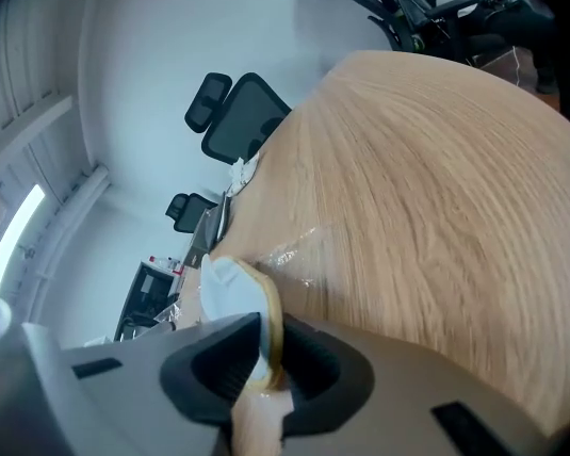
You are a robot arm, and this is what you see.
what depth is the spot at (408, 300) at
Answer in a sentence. The distance between the camera and the spot at (408, 300) comes out to 69mm.
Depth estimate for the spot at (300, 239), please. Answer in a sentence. Looking through the camera, the spot at (300, 239) is about 166mm away.
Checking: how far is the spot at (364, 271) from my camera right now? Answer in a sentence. The camera is separated from the spot at (364, 271) by 97mm.
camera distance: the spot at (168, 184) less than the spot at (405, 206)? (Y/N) N
